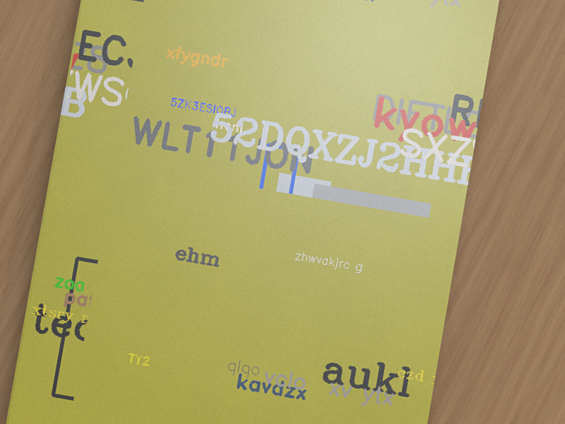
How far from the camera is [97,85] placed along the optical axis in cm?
65.8

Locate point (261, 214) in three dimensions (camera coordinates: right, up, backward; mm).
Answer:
(-8, -1, -656)

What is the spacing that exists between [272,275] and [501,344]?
0.328ft

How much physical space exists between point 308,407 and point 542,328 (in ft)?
0.336

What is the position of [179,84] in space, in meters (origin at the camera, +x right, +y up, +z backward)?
(-0.041, 0.051, -0.658)

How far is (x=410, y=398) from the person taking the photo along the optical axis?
2.147 feet

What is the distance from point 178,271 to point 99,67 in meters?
0.087

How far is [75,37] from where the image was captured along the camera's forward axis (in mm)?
659

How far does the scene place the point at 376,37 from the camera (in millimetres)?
658

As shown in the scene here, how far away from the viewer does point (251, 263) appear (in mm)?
656

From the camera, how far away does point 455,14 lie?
2.160 ft

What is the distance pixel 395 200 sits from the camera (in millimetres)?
656

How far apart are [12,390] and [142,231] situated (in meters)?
0.081

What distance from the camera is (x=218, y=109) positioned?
2.157 ft

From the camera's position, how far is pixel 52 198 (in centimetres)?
65.6

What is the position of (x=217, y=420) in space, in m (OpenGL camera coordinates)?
(-0.026, -0.083, -0.654)

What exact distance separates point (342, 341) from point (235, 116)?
0.325 ft

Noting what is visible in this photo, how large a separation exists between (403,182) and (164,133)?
3.81 inches
